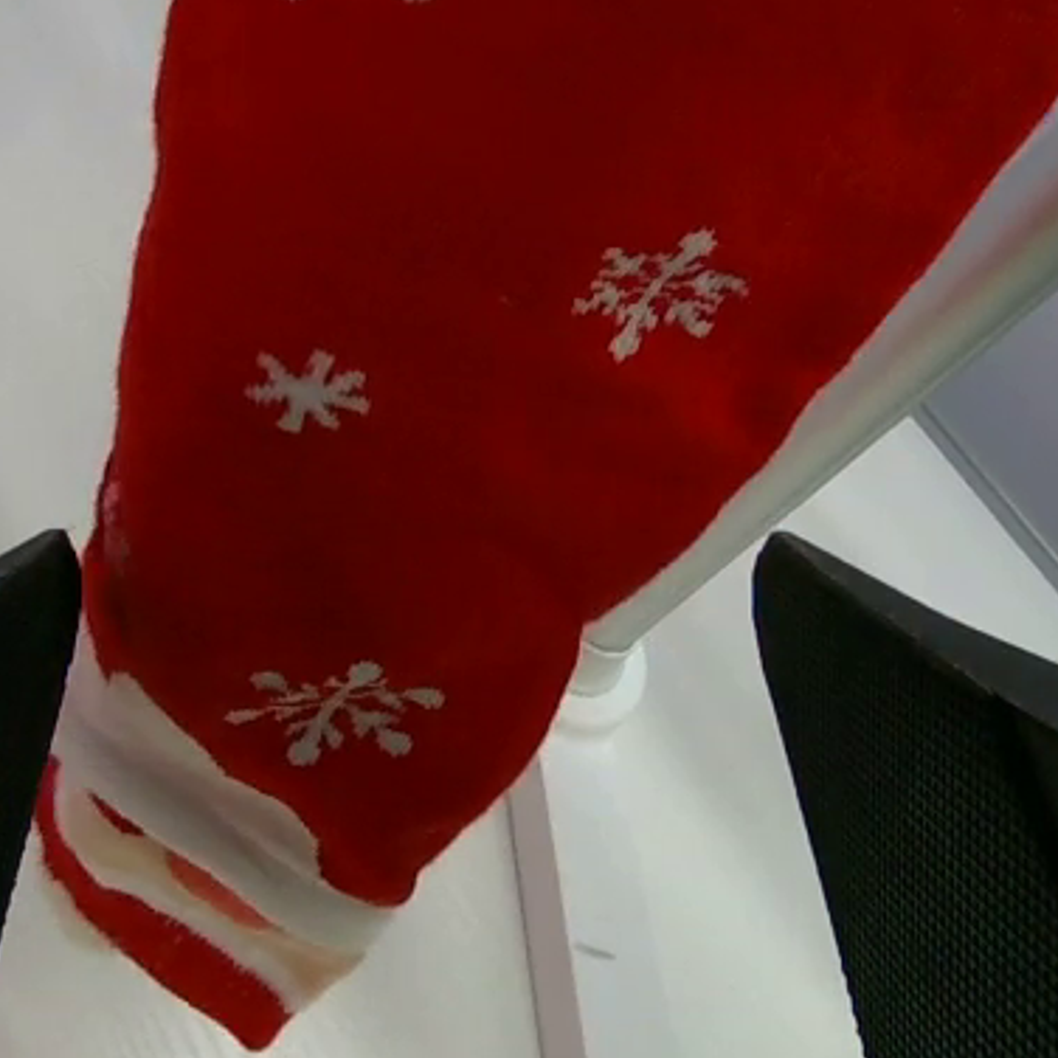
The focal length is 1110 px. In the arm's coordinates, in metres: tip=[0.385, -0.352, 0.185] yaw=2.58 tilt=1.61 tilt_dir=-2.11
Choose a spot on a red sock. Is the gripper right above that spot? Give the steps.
Red sock: pixel (595, 74)
Spot straight below the gripper: (414, 568)
Error right in the image: about -0.019 m, ignoring height (the point only appears right of the landing spot because of the viewpoint)
Error up in the image: about -0.007 m, ignoring height (the point only appears above the landing spot because of the viewpoint)
Image right, in the arm's axes = (cos(yaw), sin(yaw)) = (cos(2.58), sin(2.58)) = (-0.846, 0.533)
Image up, in the arm's axes = (-sin(yaw), cos(yaw)) = (-0.533, -0.846)
Move = error right * image right + error up * image up = -0.019 * (-0.846, 0.533) + (-0.007) * (-0.533, -0.846) = (0.020, -0.004) m
Goal = tip + move = (0.385, -0.352) + (0.020, -0.004) = (0.405, -0.356) m
Distance to move = sqrt(0.020^2 + (-0.004)^2) = 0.02040 m
Lined up (within 0.02 m)? 0.02040 >= 0.02, so no
